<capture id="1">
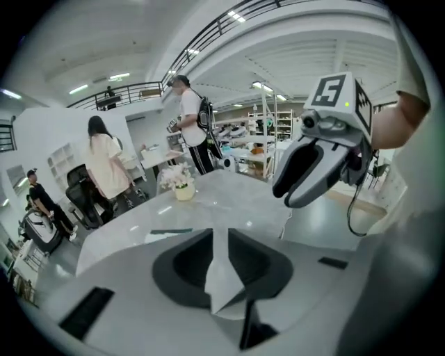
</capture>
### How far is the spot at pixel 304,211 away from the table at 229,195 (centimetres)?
130.1 cm

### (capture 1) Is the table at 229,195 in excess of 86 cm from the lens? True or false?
false

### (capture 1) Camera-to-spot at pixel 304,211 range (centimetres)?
116.9 cm

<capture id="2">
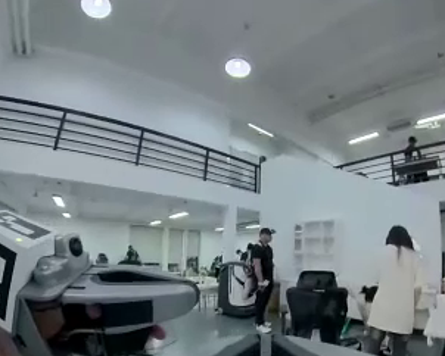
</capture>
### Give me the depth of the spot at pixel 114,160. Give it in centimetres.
411.4 cm

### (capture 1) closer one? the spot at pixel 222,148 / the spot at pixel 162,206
the spot at pixel 162,206

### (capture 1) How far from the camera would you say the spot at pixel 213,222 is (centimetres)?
42.0 cm

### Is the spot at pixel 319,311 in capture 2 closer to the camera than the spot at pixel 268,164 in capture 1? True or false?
true

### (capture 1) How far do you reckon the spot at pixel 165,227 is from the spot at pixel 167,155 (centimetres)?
149.8 cm

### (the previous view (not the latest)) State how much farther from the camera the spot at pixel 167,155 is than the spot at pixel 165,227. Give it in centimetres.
121.2 cm

